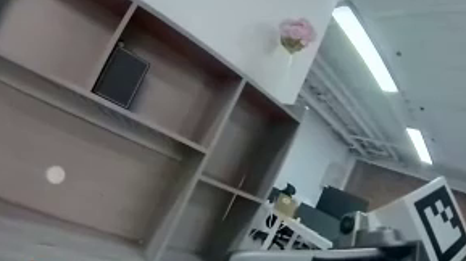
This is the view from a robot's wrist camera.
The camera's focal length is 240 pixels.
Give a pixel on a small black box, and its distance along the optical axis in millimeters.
(121, 79), 457 millimetres
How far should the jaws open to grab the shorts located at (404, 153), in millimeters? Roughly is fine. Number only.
Not in view.
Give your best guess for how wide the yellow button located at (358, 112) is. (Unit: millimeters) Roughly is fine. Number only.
Not in this picture.
